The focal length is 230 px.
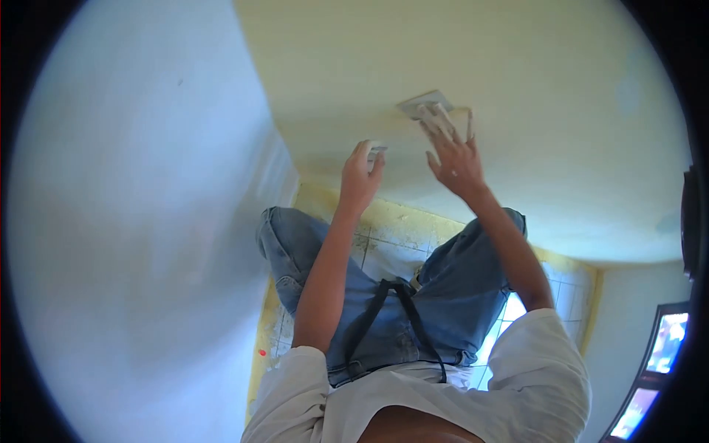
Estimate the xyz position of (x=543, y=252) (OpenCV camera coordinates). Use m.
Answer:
(1.294, 0.198, 1.122)

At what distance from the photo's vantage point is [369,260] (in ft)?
3.399

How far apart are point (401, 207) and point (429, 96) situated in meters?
0.739

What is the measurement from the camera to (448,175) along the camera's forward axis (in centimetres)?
40.2

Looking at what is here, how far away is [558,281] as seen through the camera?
111.5cm

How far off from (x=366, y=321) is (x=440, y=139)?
391 mm

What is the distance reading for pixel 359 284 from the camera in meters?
0.470

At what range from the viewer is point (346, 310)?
1.440 ft

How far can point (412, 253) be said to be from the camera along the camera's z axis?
1.037 meters

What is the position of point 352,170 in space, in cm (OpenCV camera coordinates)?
(-0.2, -9.6, 40.6)

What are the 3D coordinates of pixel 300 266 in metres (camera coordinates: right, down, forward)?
(-0.102, 0.084, 0.425)

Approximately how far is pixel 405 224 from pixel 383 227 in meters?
0.105

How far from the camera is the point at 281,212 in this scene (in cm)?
45.9

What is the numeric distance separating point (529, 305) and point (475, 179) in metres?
0.273

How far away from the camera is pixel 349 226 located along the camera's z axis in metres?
0.400

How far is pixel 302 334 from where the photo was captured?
36.0cm

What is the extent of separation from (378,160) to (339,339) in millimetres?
367

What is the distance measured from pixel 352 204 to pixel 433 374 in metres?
0.388
